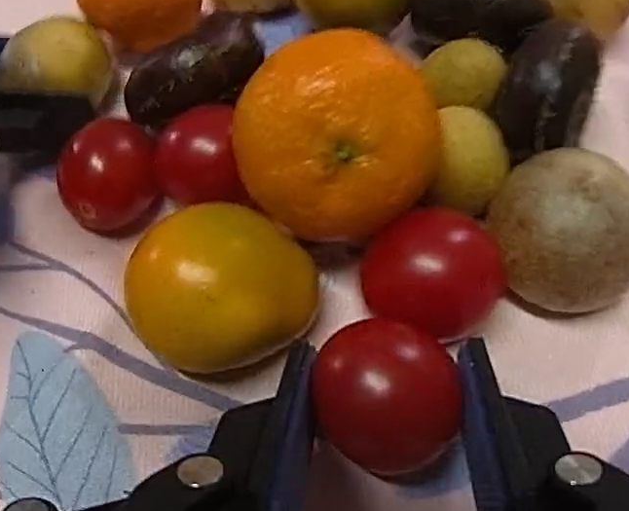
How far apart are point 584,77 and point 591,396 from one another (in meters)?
0.079

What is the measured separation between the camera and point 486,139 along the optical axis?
14.3 centimetres

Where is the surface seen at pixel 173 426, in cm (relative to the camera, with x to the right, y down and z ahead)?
(-3.2, 3.8, 12.7)

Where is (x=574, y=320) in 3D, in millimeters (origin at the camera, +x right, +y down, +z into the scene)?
(64, 17, 139)

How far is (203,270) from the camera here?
0.119 m

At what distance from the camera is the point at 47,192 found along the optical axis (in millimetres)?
168

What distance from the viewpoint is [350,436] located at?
0.107m

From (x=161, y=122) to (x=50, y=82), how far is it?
4.2 cm

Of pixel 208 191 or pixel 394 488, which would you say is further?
pixel 208 191

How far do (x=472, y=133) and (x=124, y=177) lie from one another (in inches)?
3.51

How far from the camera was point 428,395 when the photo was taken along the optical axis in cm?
10.6

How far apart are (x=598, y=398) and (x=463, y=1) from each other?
11.5cm

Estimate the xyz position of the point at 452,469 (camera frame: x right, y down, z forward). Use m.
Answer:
(0.029, 0.047, 0.122)

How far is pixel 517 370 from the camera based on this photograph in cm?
13.4

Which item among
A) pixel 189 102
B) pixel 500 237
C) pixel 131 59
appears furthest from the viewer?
pixel 131 59

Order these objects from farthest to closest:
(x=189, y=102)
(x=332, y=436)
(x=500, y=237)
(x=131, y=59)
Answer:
(x=131, y=59)
(x=189, y=102)
(x=500, y=237)
(x=332, y=436)

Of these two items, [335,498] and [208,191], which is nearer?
[335,498]

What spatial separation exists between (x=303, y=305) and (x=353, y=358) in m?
0.024

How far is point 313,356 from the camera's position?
0.117 m

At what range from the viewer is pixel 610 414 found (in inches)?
4.93

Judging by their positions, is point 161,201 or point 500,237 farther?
point 161,201

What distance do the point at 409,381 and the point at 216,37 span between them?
0.104 m

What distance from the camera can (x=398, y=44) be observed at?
189 millimetres
